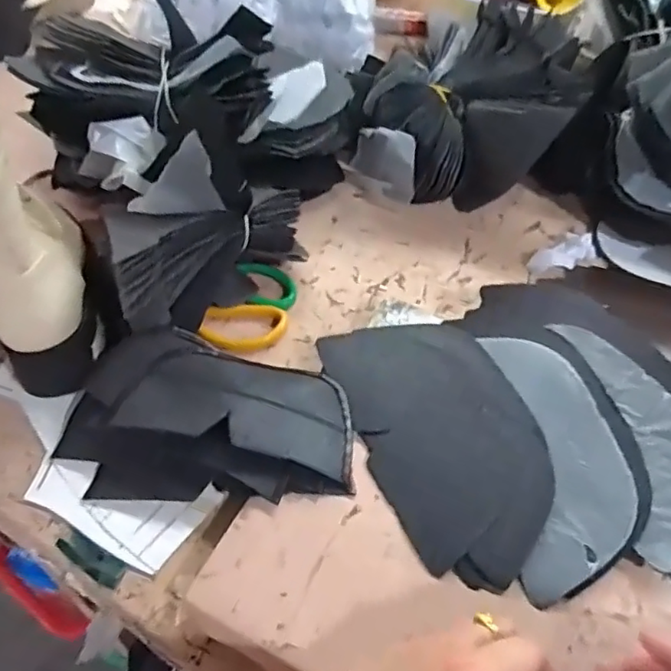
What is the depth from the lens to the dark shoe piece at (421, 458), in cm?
45.5
